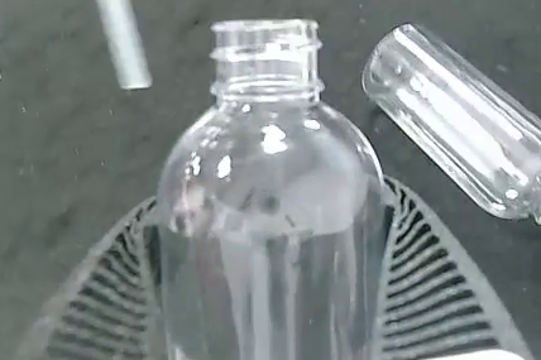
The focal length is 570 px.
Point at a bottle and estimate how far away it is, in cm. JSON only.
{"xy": [507, 159], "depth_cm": 22.5}
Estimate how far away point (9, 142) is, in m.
0.285
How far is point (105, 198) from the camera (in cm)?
25.8
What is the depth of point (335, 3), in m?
0.335
